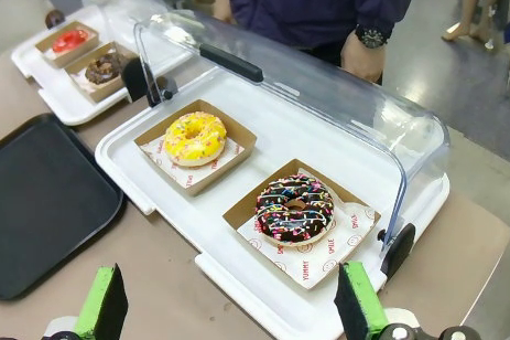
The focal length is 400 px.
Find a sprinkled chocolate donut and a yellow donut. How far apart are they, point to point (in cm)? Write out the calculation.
Sprinkled chocolate donut: pixel (295, 205), depth ≈ 46.1 cm
Yellow donut: pixel (195, 139), depth ≈ 56.4 cm
Offset across the image ≈ 15.5 cm
Depth offset = 56.4 - 46.1 = 10.3 cm
Straight-line distance = √(offset across the image² + depth offset²) = √(15.5² + 10.3²) = 18.6 cm
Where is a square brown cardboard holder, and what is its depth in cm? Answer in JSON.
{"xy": [239, 134], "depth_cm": 58.2}
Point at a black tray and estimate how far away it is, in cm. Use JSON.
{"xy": [33, 199], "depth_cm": 56.2}
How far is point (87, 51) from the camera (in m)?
0.842
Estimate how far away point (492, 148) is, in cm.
169.1
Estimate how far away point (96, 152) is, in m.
0.585
